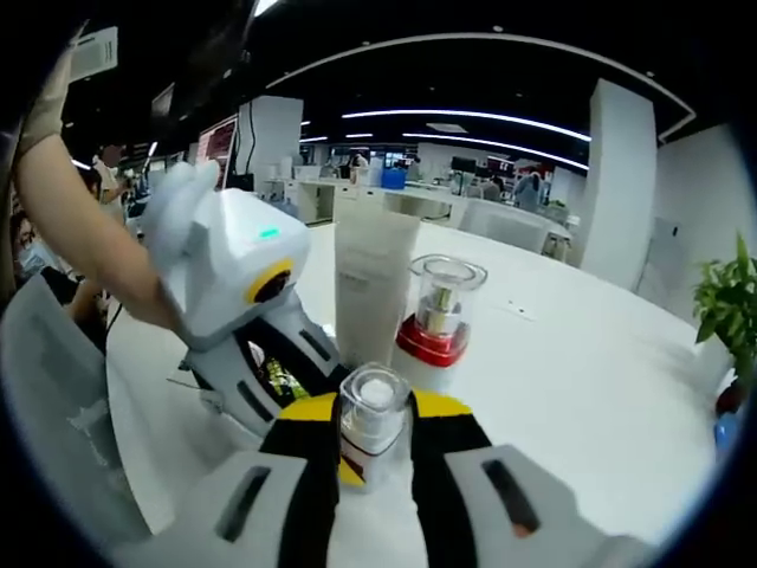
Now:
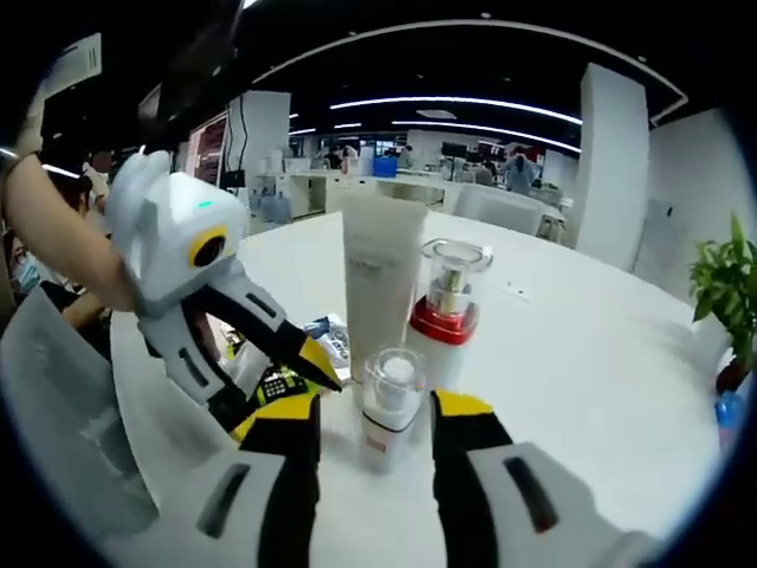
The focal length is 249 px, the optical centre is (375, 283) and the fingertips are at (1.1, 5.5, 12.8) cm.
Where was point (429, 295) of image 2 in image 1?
[418, 313]
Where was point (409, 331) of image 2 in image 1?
[396, 350]
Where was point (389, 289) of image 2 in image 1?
[379, 303]
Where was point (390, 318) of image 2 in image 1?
[378, 335]
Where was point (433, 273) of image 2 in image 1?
[422, 291]
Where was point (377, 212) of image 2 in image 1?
[371, 226]
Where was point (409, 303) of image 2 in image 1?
[398, 320]
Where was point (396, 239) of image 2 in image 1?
[388, 254]
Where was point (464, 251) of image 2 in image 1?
[457, 268]
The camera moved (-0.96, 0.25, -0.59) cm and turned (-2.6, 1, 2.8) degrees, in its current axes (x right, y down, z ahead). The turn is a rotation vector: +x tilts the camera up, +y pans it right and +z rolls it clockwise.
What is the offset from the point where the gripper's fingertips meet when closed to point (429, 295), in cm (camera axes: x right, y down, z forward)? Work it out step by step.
Same point in image 1: (418, 313)
Lens distortion: small
Without the rotation = (418, 313) rotated by (2.6, -1, -2.8) degrees = (414, 300)
Parallax in x = 414 - 429 = -15 px
Pixels from centre = 414 - 375 = 39 px
Depth = (focal length * move right - pixels from centre * move ahead) / parallax = (249 * (-0.96) - 39 * (-0.59)) / (-15) = (-239.04 - (-23.01)) / (-15) = -216.03 / (-15) = 14.4 cm
Right of the camera = (x - centre x) * depth / focal length = (429 - 375) * 14.4 / 249 = 3.1 cm
Down from the camera = (y - centre y) * depth / focal length = (295 - 283) * 14.4 / 249 = 0.7 cm
Offset = (right, down, depth) - fingertips = (3.1, 0.7, 14.4) - (1.1, 5.5, 12.8) = (2.0, -4.8, 1.6) cm
Would the fingertips close on that exact spot? no
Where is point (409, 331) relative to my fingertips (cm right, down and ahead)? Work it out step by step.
Same point in image 1: (396, 350)
Lens distortion: small
Without the rotation = (396, 350) rotated by (2.6, -1, -2.8) degrees = (394, 337)
Parallax in x = 394 - 409 = -15 px
Pixels from centre = 394 - 375 = 19 px
Depth = (focal length * move right - pixels from centre * move ahead) / parallax = (249 * (-0.96) - 19 * (-0.59)) / (-15) = (-239.04 - (-11.21)) / (-15) = -227.83 / (-15) = 15.2 cm
Right of the camera = (x - centre x) * depth / focal length = (409 - 375) * 15.2 / 249 = 2.1 cm
Down from the camera = (y - centre y) * depth / focal length = (331 - 283) * 15.2 / 249 = 2.9 cm
Offset = (right, down, depth) - fingertips = (2.1, 2.9, 15.2) - (1.1, 5.5, 12.8) = (1.0, -2.6, 2.4) cm
Would the fingertips close on that exact spot? no
